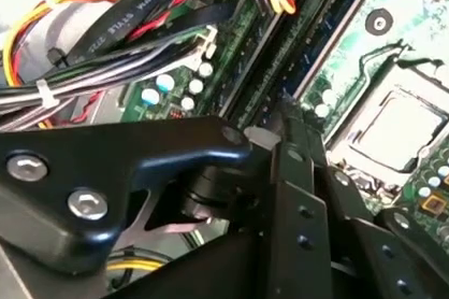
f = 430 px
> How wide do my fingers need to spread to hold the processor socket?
Approximately 54 mm.
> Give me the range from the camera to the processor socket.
It's roughly 198 mm from the lens.
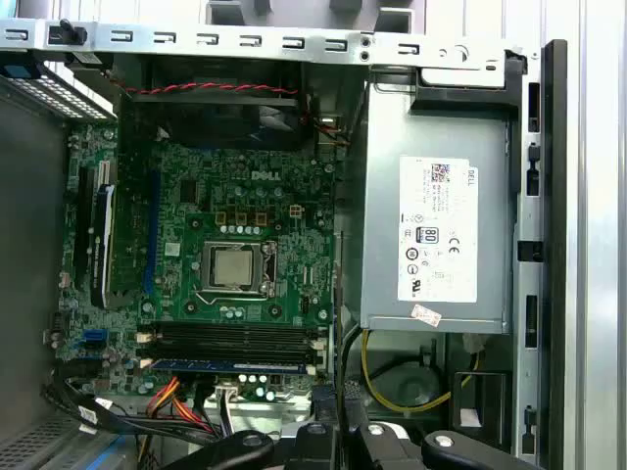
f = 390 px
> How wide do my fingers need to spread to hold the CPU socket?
Approximately 46 mm.
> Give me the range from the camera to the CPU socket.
It's roughly 343 mm from the lens.
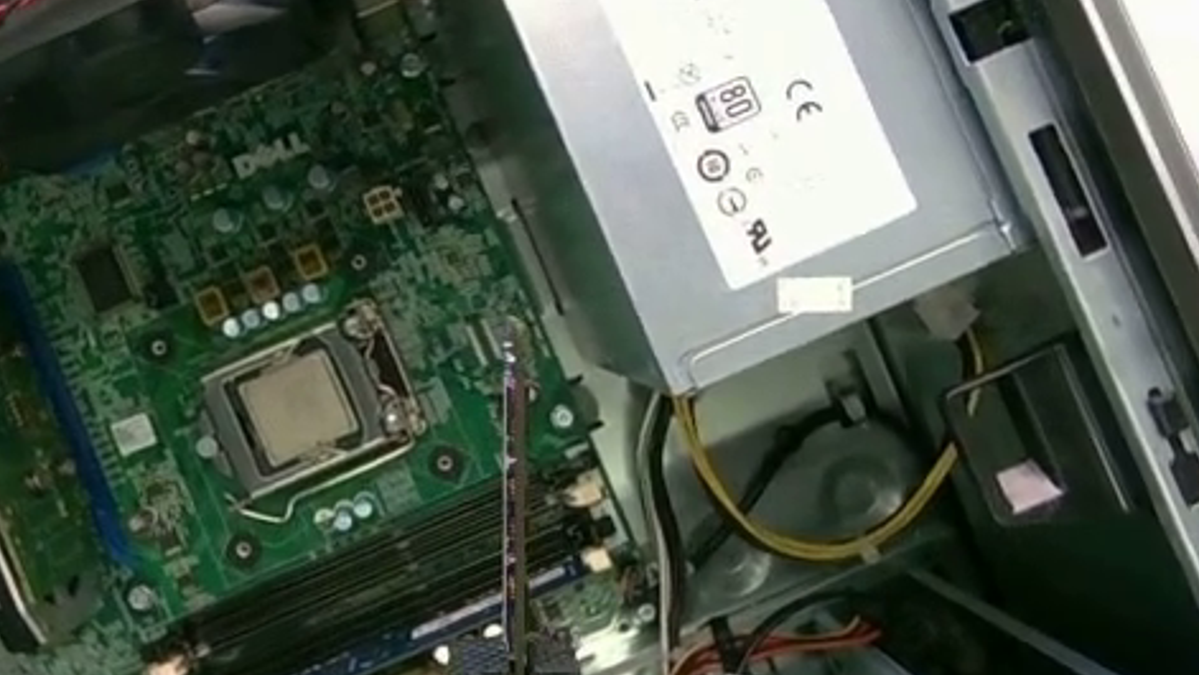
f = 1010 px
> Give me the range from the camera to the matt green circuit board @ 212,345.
It's roughly 347 mm from the lens.
